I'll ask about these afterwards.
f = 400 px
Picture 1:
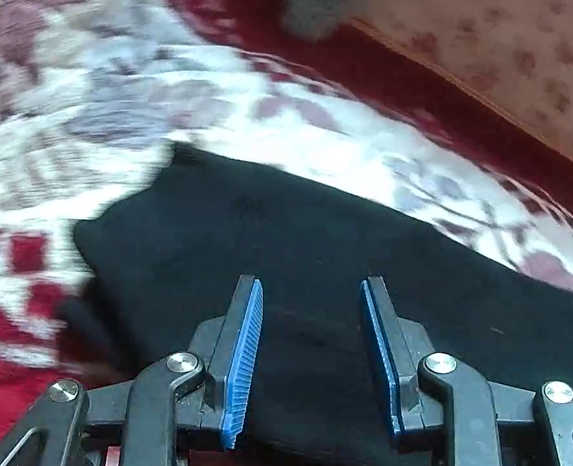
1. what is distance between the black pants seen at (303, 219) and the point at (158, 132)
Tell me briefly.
Roughly 13.0 cm.
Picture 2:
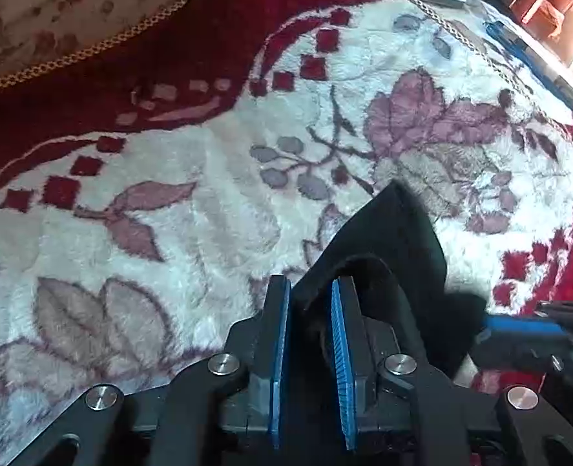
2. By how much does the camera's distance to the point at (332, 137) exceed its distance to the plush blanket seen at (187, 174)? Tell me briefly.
It's 8.8 cm deeper.
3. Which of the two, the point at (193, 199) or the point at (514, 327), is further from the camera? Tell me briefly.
The point at (193, 199) is further away.
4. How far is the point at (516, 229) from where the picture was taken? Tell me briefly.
31.9 cm, roughly.
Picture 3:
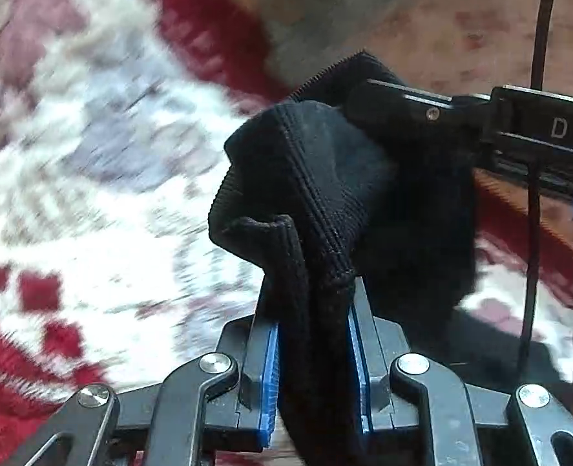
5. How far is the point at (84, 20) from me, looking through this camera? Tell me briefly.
It's about 29.6 cm away.
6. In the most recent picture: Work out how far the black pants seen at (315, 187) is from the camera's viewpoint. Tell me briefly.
The camera is 10.4 cm from the black pants seen at (315, 187).
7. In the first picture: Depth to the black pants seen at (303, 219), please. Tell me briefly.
20.2 cm or so.
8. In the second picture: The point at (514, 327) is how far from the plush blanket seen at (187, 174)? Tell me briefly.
Close to 22.4 cm.
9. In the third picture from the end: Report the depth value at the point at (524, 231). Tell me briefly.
Close to 28.1 cm.
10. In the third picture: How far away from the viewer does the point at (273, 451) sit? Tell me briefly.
Somewhere near 18.2 cm.
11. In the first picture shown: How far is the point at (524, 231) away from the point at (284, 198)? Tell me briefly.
Close to 20.7 cm.
